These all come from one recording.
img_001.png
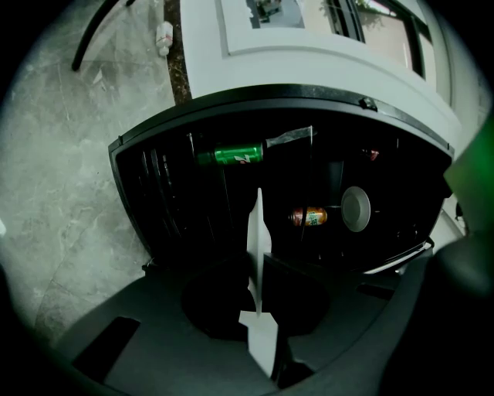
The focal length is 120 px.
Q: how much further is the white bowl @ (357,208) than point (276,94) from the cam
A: 6.9 inches
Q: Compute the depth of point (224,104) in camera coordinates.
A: 4.6 inches
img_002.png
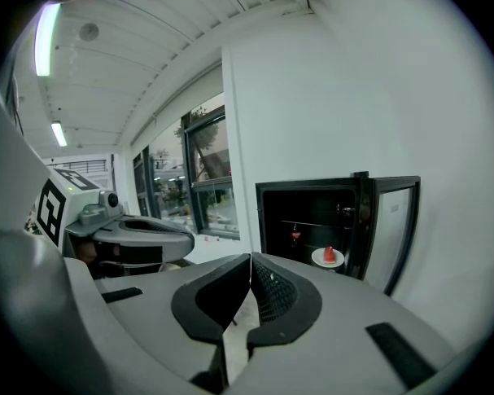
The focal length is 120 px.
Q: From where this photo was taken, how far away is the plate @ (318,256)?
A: 19.4 inches
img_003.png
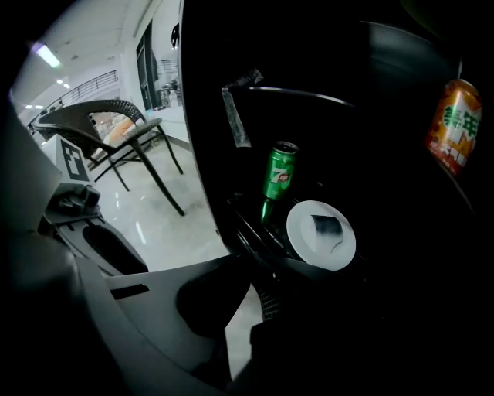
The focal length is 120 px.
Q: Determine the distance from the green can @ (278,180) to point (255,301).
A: 15.3 inches
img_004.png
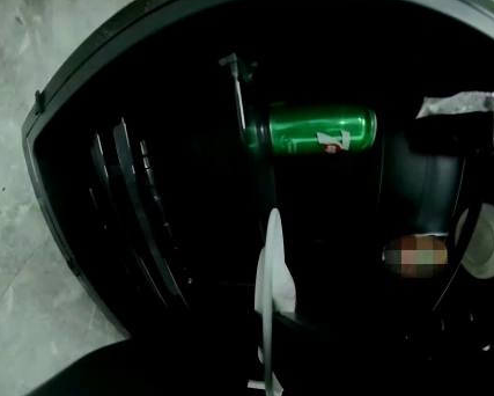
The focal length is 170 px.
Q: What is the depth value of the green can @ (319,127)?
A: 6.3 inches
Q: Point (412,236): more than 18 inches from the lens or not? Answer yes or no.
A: no
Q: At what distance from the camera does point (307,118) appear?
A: 6.3 inches
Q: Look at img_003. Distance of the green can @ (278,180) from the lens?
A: 8.2 inches
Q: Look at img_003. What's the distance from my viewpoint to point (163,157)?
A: 35.3 inches
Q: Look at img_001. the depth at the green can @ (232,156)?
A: 9.9 inches
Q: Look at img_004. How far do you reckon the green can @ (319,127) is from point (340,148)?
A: 1.2 inches
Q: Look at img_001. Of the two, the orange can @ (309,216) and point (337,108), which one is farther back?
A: the orange can @ (309,216)
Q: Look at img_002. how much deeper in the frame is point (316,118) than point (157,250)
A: 19.9 inches
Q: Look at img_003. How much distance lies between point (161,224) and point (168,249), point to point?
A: 5.5 inches
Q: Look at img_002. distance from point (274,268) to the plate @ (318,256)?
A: 22.3 inches
